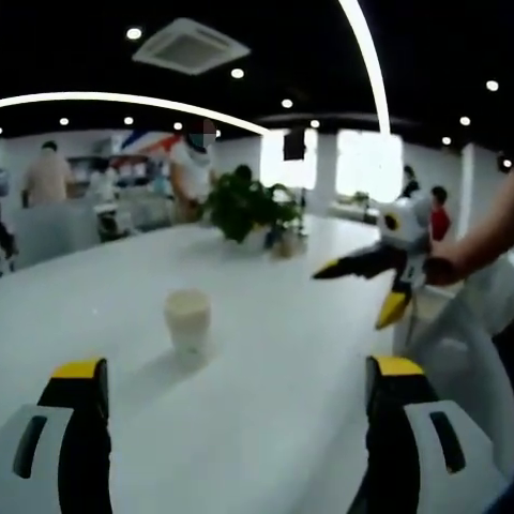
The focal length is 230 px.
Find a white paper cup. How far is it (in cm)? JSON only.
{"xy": [187, 305], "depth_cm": 31.2}
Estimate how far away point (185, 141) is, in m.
1.394
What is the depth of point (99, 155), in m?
3.917
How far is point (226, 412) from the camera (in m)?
0.260
